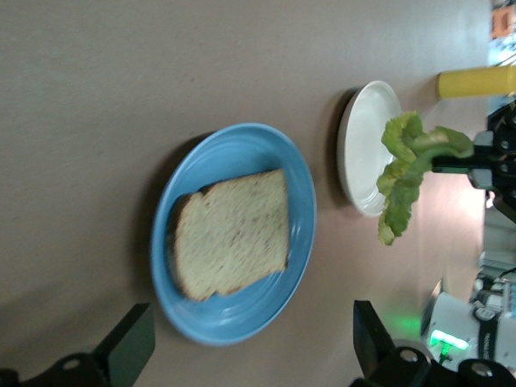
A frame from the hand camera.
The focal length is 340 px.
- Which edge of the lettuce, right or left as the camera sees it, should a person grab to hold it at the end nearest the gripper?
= left
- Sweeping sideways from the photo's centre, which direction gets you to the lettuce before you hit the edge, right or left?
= right
